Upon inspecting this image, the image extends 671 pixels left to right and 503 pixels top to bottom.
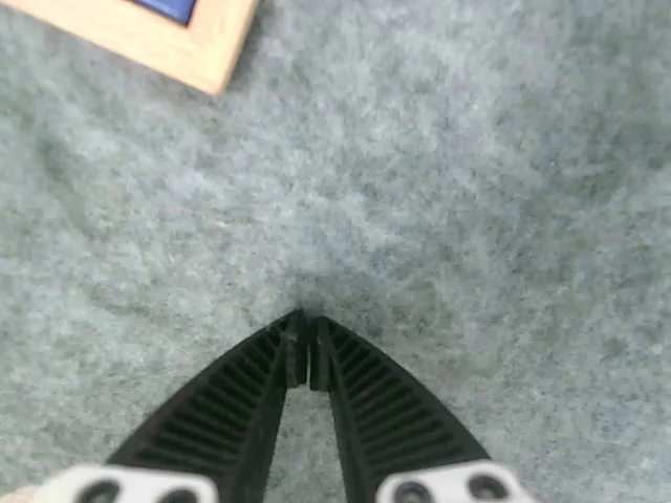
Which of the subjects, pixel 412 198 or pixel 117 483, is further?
pixel 412 198

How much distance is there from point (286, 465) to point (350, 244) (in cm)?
6.4

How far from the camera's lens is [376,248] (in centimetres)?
11.4

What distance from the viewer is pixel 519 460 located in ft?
0.445

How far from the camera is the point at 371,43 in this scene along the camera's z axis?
0.101 m

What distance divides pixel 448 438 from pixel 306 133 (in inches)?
2.71

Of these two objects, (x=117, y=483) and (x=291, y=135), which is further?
(x=291, y=135)

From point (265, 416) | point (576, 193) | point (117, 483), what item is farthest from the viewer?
point (576, 193)

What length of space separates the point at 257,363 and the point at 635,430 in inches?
4.35

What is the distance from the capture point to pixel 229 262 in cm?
11.2

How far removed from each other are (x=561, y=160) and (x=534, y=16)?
0.107ft

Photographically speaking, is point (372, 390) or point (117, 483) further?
point (372, 390)

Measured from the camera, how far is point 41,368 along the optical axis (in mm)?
117

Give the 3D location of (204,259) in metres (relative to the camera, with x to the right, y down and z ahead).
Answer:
(-0.033, 0.002, 0.112)

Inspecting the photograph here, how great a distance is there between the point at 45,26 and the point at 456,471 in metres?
0.114

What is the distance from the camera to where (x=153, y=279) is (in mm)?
113

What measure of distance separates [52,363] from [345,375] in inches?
2.92

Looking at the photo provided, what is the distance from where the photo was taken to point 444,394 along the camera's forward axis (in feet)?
0.417

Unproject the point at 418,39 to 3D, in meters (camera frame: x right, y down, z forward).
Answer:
(0.016, -0.046, 0.102)

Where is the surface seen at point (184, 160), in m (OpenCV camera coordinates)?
(-0.036, -0.020, 0.105)

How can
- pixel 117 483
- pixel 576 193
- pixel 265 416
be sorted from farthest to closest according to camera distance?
pixel 576 193, pixel 265 416, pixel 117 483

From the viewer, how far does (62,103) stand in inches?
3.93

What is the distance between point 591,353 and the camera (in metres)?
0.127
